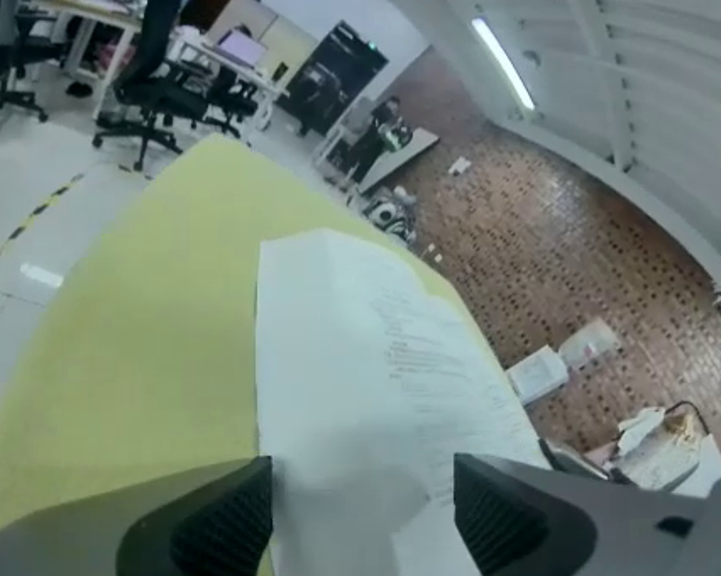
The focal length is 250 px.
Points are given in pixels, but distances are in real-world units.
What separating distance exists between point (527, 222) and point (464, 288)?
1065mm

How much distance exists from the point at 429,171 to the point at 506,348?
3.19m

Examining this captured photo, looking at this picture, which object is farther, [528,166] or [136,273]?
[528,166]

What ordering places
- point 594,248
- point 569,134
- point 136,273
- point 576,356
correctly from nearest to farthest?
point 136,273
point 576,356
point 594,248
point 569,134

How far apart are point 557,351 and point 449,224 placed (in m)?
2.18

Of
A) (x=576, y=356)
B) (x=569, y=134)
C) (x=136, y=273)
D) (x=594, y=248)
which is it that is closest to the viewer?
(x=136, y=273)

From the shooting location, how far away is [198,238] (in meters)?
0.18

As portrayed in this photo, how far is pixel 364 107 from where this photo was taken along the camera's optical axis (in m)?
7.03

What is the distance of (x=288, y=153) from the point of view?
3.55 m

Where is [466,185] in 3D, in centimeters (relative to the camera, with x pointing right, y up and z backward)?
(149.8, 151.2, -352.1)

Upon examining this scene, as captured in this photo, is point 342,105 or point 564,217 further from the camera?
point 342,105

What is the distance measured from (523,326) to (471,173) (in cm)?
238.5

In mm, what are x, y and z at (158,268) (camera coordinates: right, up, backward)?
(-127, 17, -141)

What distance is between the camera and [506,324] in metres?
2.44

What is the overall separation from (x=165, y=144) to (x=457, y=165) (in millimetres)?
3784

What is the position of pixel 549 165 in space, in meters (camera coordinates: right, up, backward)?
(2.267, 1.591, -2.664)

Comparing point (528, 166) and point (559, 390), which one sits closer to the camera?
point (559, 390)

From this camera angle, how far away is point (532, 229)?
8.501 ft

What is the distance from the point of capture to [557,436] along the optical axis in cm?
165.3

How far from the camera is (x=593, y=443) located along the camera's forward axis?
1415 mm

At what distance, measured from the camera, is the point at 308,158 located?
166.47 inches

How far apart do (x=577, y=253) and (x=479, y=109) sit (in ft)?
10.72

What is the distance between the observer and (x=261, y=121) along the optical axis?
332.8 cm
